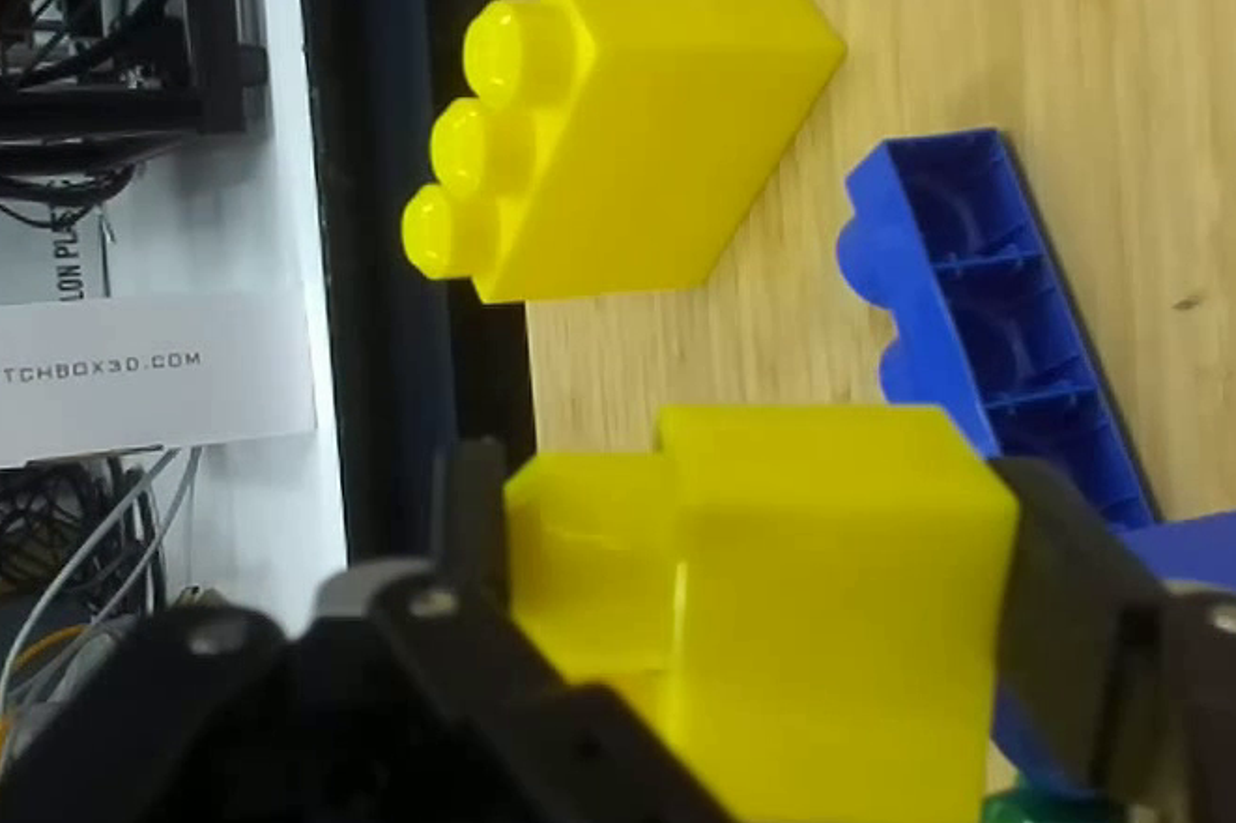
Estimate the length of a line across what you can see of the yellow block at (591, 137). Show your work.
Physical size ≈ 10.3 cm
Edge pixels: (432, 137), (791, 137)
Size in the image = 791 - 432 = 359 px
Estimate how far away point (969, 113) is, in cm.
33.6
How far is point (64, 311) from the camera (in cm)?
63.0
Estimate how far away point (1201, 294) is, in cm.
28.4
